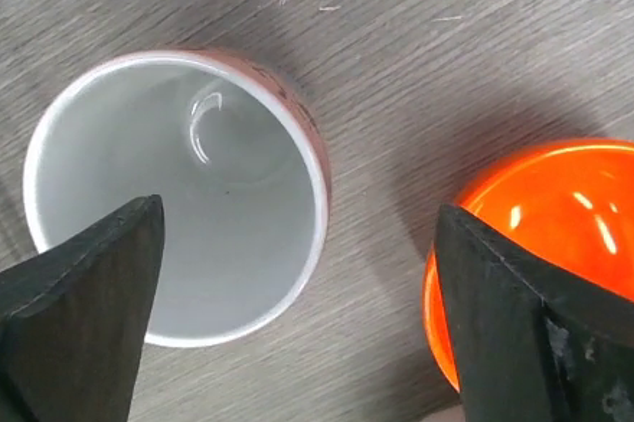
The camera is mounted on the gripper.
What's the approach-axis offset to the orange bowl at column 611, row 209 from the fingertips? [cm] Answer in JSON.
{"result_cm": 5.3}

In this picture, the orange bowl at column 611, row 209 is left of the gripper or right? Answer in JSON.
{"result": "right"}

